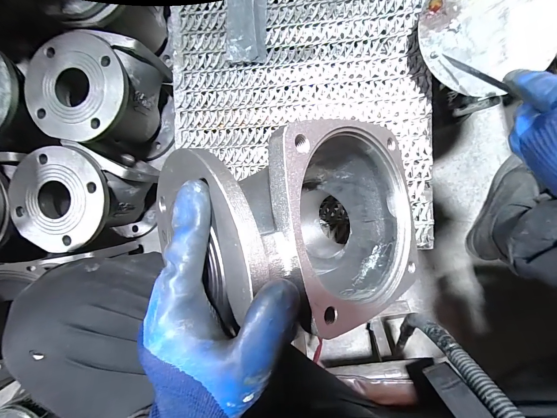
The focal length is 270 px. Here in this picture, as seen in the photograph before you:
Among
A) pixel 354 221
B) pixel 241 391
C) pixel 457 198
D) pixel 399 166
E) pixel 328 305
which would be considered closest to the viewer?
pixel 241 391

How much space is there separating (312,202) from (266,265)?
8.40 inches

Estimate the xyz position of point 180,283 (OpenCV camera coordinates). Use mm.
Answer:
(-59, 45, 162)

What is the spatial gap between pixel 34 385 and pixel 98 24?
1.672 feet

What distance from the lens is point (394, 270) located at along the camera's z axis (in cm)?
24.0

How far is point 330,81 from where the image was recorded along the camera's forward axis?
1.318 feet

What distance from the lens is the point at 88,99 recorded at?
1.443 ft

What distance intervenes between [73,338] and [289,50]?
43.2cm

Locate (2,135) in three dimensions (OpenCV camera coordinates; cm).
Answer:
(-50.0, -13.3, 48.9)

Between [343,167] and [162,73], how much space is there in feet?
1.461

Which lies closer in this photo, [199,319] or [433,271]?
[199,319]

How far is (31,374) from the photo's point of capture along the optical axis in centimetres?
21.3

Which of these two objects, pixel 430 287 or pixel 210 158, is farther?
pixel 430 287

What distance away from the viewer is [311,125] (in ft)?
0.598

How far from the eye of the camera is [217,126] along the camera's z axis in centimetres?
42.3

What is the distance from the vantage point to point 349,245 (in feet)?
0.988

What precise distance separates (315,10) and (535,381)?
0.542 m

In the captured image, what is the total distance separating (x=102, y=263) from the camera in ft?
0.846

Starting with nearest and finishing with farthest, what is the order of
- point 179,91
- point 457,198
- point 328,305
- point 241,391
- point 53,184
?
point 241,391, point 328,305, point 179,91, point 53,184, point 457,198

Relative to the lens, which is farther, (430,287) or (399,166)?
(430,287)

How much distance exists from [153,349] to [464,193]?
2.080 feet

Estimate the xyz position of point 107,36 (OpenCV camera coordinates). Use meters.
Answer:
(-0.280, -0.282, 0.441)

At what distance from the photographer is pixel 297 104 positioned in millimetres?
409
